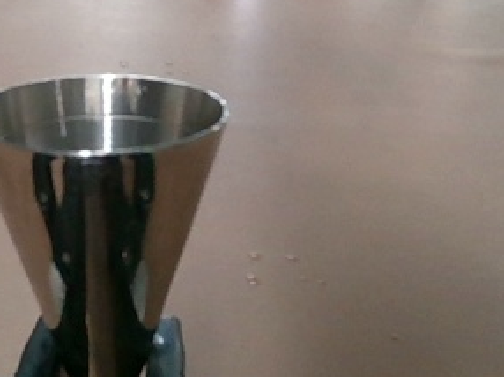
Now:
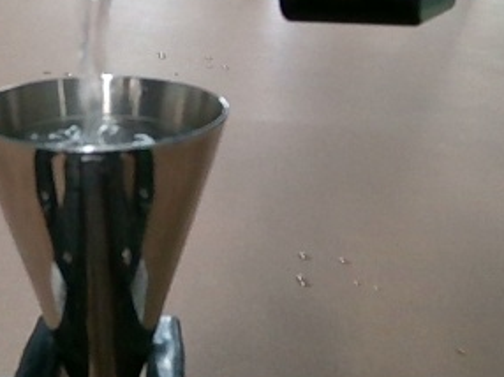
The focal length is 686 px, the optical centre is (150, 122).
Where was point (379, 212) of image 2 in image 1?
[333, 210]
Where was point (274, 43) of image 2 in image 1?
[234, 44]
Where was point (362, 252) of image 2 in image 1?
[315, 250]
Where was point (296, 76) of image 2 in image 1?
[257, 77]
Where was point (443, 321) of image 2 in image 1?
[389, 312]
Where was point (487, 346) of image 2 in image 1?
[428, 333]
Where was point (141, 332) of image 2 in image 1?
on the gripper
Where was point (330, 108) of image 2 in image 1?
[289, 108]
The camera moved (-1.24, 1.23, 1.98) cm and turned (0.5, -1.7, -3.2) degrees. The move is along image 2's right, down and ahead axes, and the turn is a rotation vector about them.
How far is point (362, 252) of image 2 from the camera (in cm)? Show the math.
Match in image 1: (315, 250)
Lens distortion: small
Without the rotation = (315, 250) rotated by (-0.5, 1.7, 3.2) degrees = (329, 267)
Parallax in x = 329 - 362 = -33 px
Pixels from centre = 329 - 150 = 179 px
Depth = (focal length × move right - pixels from centre × move ahead) / parallax = (686 × (-1.24) - 179 × 1.98) / (-33) = (-850.64 - 354.42) / (-33) = -1205.06 / (-33) = 36.5 cm
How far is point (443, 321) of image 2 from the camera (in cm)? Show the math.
Match in image 1: (389, 312)
Lens distortion: small
Without the rotation = (389, 312) rotated by (-0.5, 1.7, 3.2) degrees = (401, 334)
Parallax in x = 401 - 443 = -42 px
Pixels from centre = 401 - 150 = 251 px
Depth = (focal length × move right - pixels from centre × move ahead) / parallax = (686 × (-1.24) - 251 × 1.98) / (-42) = (-850.64 - 496.98) / (-42) = -1347.62 / (-42) = 32.1 cm
